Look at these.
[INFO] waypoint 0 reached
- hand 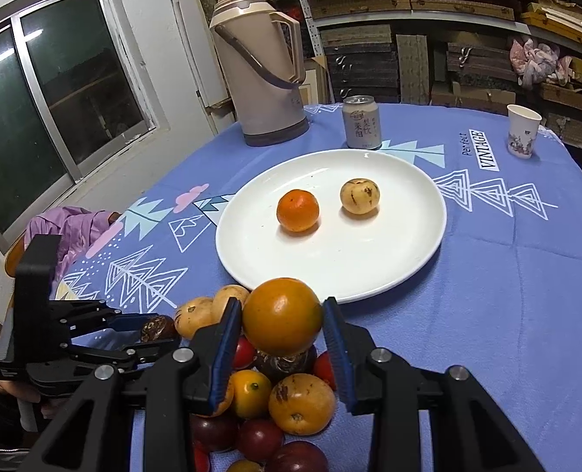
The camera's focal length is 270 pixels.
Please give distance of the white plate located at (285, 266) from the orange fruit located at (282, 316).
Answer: 16.4 centimeters
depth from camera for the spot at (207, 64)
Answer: 137.6 centimeters
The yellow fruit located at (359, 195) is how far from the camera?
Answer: 27.6 centimeters
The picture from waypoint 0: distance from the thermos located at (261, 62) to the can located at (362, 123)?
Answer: 23.6 centimeters
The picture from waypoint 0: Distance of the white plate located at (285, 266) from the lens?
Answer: 27.3 centimeters
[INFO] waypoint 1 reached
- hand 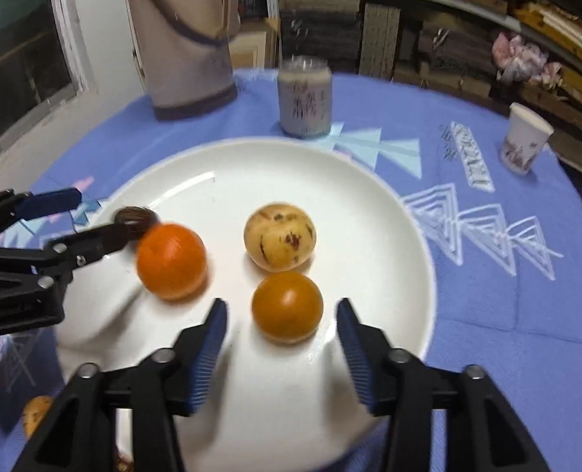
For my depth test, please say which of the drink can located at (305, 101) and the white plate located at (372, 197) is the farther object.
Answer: the drink can
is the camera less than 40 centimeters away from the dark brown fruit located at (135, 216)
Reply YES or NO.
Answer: YES
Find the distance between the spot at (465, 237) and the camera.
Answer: 19.9 centimeters
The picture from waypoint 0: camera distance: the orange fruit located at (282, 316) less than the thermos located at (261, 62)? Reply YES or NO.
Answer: YES
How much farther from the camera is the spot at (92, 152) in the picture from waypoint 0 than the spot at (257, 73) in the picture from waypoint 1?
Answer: 58.4 centimeters
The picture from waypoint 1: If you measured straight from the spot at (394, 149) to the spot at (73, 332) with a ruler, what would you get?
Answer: 35.6 centimeters
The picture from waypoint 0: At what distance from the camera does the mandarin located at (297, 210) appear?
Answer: 28.2 centimeters
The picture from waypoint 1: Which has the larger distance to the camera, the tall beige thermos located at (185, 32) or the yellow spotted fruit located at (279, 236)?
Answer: the tall beige thermos
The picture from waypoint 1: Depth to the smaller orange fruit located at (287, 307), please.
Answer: 12.2 centimeters
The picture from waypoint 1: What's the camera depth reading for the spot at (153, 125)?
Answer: 37.9 centimeters
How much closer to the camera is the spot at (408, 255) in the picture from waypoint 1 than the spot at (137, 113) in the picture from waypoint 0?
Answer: 107.8 centimeters
